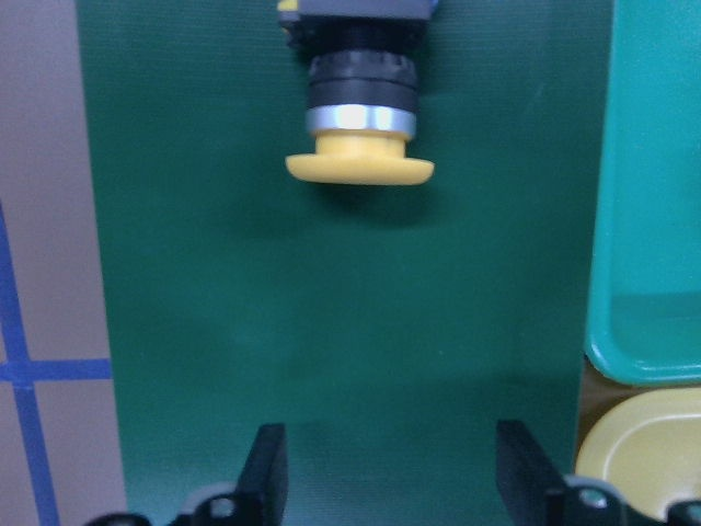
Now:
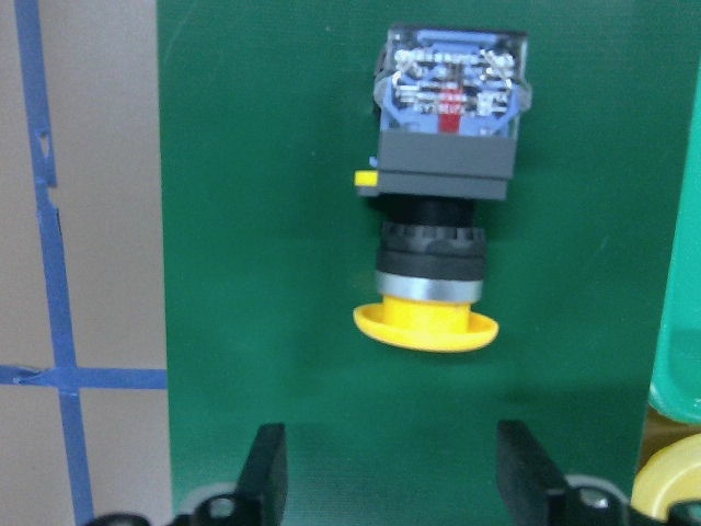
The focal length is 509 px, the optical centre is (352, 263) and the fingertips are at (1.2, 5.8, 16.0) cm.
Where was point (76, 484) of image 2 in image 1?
[37, 484]
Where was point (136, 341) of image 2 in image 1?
[89, 330]
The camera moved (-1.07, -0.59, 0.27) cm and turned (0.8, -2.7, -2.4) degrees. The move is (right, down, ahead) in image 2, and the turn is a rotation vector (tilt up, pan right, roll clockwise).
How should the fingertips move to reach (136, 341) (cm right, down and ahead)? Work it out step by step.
Same point in image 1: (89, 330)
Lens distortion: small
With the camera's turn undone = (89, 330) rotated by (-0.8, 2.7, 2.4) degrees = (116, 325)
Disparity in x = 116 - 136 = -20 px
Pixels from centre = 116 - 352 = -236 px
Depth = (focal length * move right - pixels from centre * move ahead) / disparity = (509 * (-1.07) - (-236) * 0.27) / (-20) = (-544.63 - (-63.72)) / (-20) = -480.91 / (-20) = 24.0 cm
Right of the camera = (x - centre x) * depth / focal length = (136 - 352) * 24.0 / 509 = -10.2 cm
Down from the camera = (y - centre y) * depth / focal length = (341 - 263) * 24.0 / 509 = 3.7 cm
From the fingertips = (right, down, depth) - fingertips = (-10.2, 3.7, 24.0) - (1.2, 5.8, 16.0) = (-11.4, -2.1, 8.0) cm
Between the fingers? no
